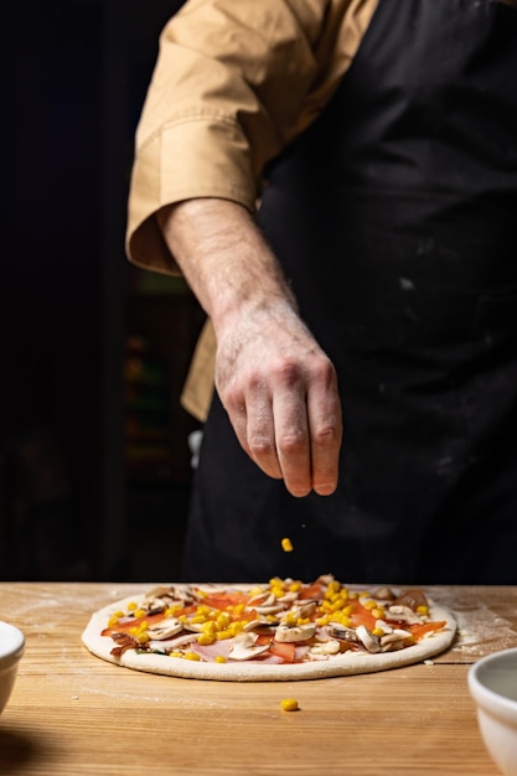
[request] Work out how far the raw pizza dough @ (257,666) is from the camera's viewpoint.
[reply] I'd estimate 138.6 centimetres.
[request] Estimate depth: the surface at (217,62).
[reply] Estimated at 173.2 centimetres.
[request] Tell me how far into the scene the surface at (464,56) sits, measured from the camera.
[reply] Depth: 178.9 centimetres.
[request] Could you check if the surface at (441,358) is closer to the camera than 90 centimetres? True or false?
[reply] False.
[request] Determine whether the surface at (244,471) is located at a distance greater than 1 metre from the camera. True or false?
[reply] True.
